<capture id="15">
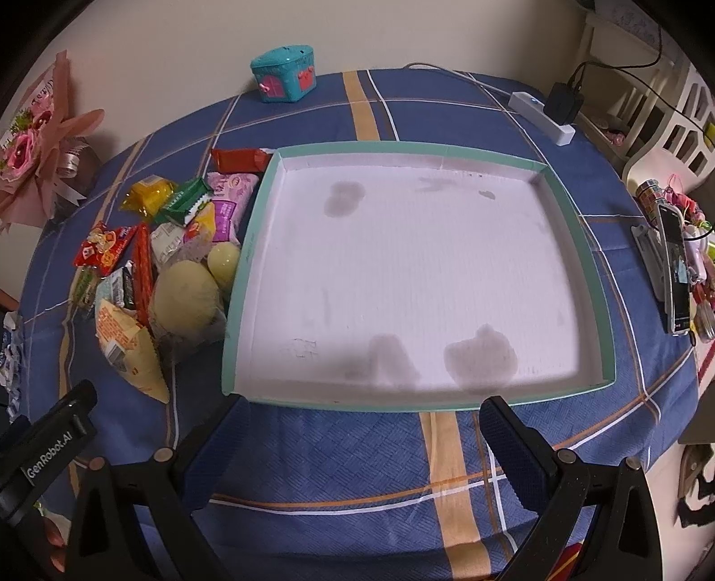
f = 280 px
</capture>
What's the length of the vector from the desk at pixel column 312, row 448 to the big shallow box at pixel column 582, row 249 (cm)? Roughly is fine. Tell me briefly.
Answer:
~28 cm
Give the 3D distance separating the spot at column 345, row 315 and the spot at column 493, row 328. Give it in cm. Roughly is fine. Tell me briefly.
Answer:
Best guess: 11 cm.
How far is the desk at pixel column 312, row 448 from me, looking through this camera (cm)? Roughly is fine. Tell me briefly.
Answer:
Close to 16 cm.
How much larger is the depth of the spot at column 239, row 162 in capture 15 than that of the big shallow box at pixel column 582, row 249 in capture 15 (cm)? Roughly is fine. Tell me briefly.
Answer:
Roughly 5 cm.
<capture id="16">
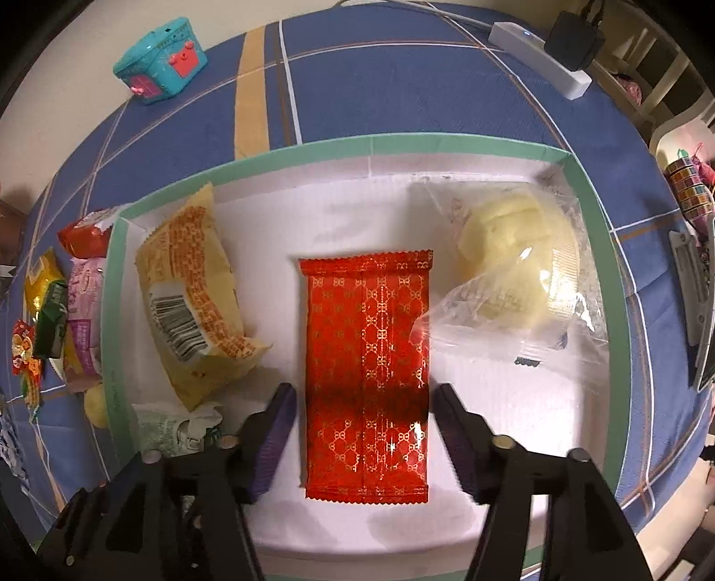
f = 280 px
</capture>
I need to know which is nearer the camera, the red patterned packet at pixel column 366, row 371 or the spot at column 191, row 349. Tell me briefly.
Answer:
The spot at column 191, row 349, it seems.
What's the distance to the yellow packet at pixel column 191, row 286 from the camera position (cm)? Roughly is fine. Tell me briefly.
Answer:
11 cm from the camera.
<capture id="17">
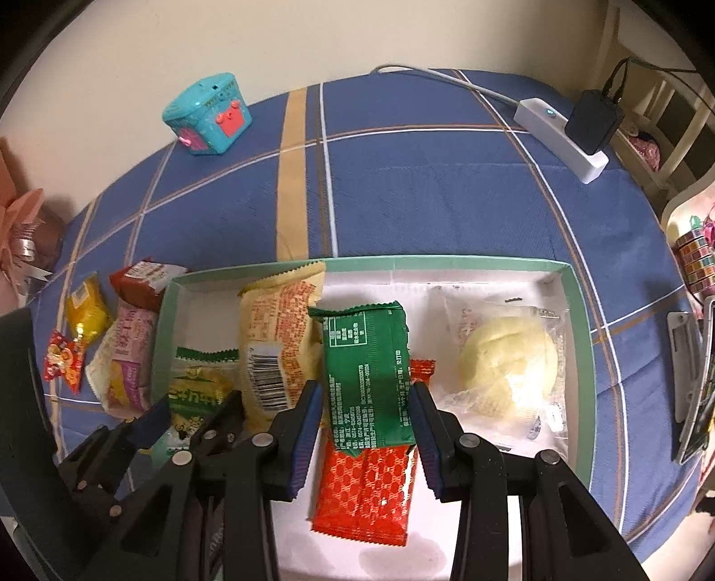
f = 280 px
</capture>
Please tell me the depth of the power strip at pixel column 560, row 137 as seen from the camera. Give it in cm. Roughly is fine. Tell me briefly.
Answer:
20 cm from the camera.
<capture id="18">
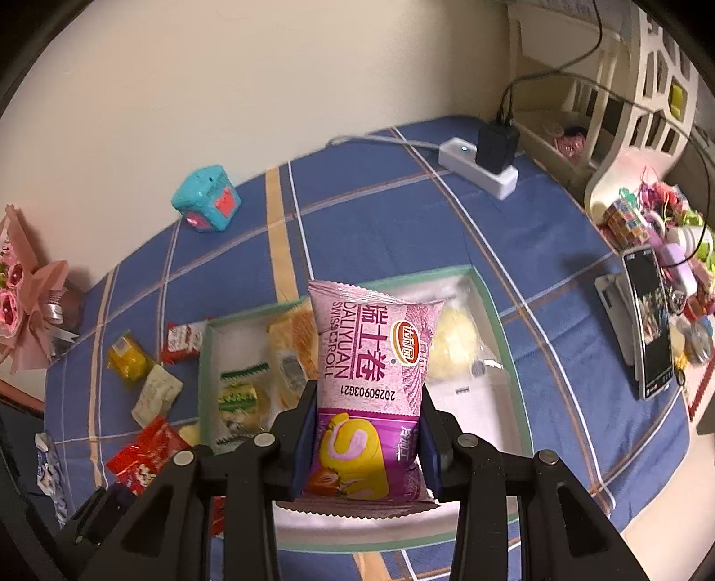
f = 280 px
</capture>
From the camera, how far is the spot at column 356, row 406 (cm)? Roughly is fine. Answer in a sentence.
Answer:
Its depth is about 9 cm.
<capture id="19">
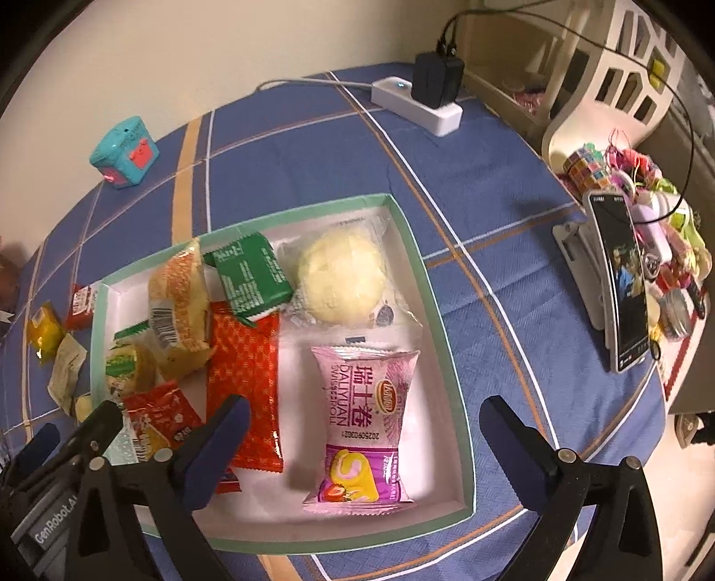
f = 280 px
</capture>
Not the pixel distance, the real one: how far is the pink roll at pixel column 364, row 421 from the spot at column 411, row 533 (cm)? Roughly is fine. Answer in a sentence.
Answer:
I'd say 8 cm.
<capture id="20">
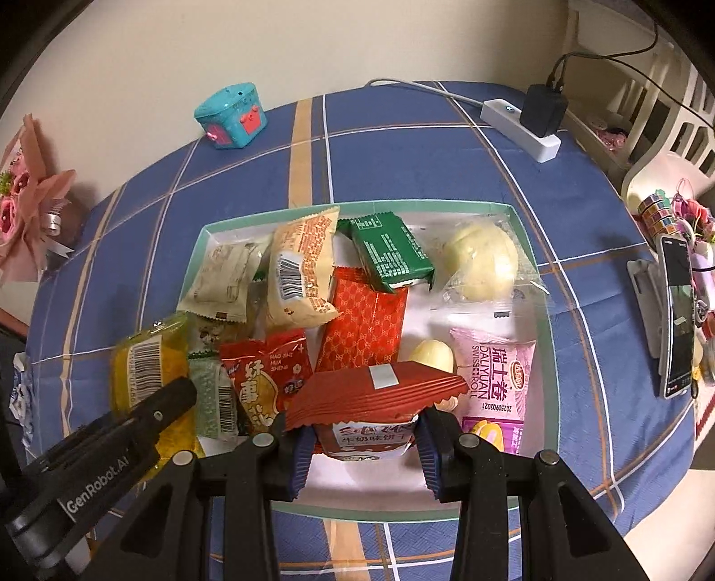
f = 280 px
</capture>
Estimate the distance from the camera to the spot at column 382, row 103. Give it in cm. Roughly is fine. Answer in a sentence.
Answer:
The camera is 35 cm from the spot at column 382, row 103.
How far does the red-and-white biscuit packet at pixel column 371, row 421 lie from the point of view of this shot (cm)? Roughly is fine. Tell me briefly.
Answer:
Depth: 8 cm.
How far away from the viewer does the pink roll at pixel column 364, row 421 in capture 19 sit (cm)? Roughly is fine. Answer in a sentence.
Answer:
The camera is 13 cm from the pink roll at pixel column 364, row 421 in capture 19.
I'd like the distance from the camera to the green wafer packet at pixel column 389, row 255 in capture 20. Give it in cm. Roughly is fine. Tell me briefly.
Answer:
About 19 cm from the camera.
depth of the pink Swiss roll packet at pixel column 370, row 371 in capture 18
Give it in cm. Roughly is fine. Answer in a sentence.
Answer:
The depth is 9 cm.
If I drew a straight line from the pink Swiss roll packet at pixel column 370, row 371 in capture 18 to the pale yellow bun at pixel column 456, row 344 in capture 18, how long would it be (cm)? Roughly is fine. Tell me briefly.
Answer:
Somewhere around 13 cm.
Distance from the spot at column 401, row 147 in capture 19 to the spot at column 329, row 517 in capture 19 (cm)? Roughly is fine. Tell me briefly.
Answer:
Best guess: 34 cm.
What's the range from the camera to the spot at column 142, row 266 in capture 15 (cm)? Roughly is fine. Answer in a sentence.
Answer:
The depth is 19 cm.
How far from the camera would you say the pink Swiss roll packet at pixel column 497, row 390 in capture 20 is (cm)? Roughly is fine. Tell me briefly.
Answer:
14 cm.
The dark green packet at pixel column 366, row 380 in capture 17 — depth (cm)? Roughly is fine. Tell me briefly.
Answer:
12 cm or so.
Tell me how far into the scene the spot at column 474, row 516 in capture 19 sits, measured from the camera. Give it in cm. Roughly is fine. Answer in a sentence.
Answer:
I'd say 13 cm.
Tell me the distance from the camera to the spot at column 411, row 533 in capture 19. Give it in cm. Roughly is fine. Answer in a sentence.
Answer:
It's 11 cm away.
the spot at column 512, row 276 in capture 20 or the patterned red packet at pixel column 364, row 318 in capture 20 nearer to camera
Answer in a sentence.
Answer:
I'd say the spot at column 512, row 276 in capture 20.
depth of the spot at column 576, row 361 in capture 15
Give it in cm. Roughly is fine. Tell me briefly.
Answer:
17 cm, roughly.
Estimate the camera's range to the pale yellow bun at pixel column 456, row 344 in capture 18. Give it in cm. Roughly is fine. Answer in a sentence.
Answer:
I'd estimate 20 cm.
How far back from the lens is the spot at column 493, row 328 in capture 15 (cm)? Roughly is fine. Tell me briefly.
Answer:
Roughly 19 cm from the viewpoint.
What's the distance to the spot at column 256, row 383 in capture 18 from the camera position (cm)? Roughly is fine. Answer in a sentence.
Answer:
I'd say 24 cm.
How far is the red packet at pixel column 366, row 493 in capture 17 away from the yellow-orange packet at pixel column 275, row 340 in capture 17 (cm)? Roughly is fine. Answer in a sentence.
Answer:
It comes to 10 cm.
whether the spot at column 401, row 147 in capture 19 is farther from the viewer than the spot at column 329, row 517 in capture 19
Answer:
yes
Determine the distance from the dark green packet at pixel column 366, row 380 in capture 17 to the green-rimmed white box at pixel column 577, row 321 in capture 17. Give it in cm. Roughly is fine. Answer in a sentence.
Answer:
The distance is about 14 cm.
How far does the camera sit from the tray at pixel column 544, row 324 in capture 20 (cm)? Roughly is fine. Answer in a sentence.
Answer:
It's about 16 cm away.
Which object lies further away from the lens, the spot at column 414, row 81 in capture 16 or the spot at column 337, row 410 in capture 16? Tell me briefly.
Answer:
Farther: the spot at column 414, row 81 in capture 16
